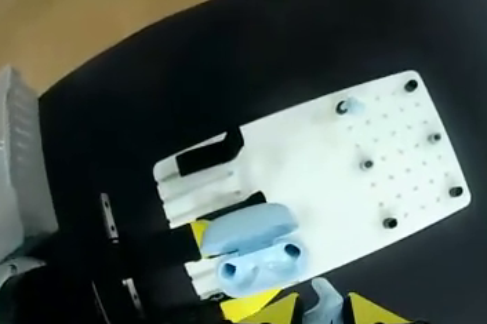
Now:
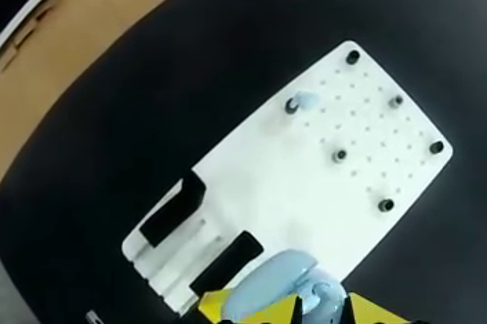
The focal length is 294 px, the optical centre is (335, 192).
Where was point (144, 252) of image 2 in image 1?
[170, 178]
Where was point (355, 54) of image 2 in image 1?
[414, 84]
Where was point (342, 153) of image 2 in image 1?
[370, 164]
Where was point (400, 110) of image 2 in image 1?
[435, 147]
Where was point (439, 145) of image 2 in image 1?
[459, 190]
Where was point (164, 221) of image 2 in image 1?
[199, 159]
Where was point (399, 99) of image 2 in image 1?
[437, 137]
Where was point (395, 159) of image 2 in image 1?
[414, 187]
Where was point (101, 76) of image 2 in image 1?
[193, 22]
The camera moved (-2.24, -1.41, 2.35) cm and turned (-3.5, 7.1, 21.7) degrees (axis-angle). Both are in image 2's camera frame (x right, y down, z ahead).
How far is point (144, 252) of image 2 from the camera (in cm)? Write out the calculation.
In image 1: (170, 178)
Lens distortion: too large to triangulate
Depth: about 20.9 cm
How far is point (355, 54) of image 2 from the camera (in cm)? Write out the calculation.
In image 1: (414, 84)
Lens distortion: too large to triangulate
Depth: about 26.0 cm
